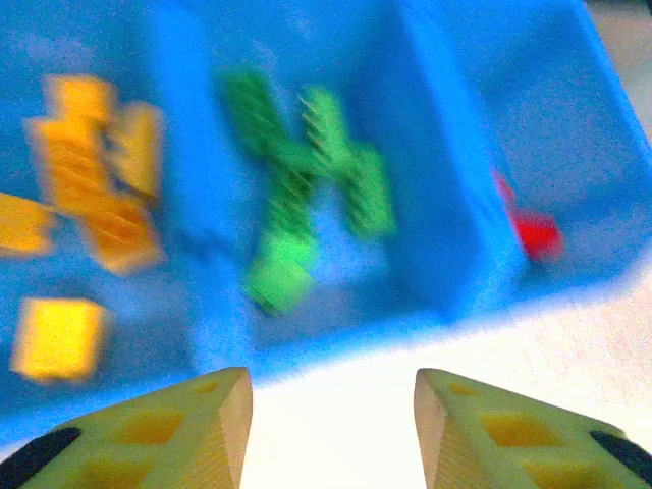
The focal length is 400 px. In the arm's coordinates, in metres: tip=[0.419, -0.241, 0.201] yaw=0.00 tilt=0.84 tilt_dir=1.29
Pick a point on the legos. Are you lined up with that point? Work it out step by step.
Legos: pixel (294, 173)
Going straight down, the gripper lands at: (260, 381)
Error right in the image ≈ 0.016 m
Error up in the image ≈ 0.132 m
Image right, in the arm's axes = (cos(yaw), sin(yaw)) = (cos(0.00), sin(0.00)) = (1.000, 0.000)
Image up, in the arm's axes = (-sin(yaw), cos(yaw)) = (0.000, 1.000)
Move = error right × image right + error up × image up = 0.016 × (1.000, 0.000) + 0.132 × (0.000, 1.000) = (0.016, 0.132) m
Target = tip + move = (0.419, -0.241) + (0.016, 0.132) = (0.435, -0.109) m
Distance to move = √(0.016² + 0.132²) = 0.133 m
Lined up (within 0.02 m)? 0.133 ≥ 0.02, so no
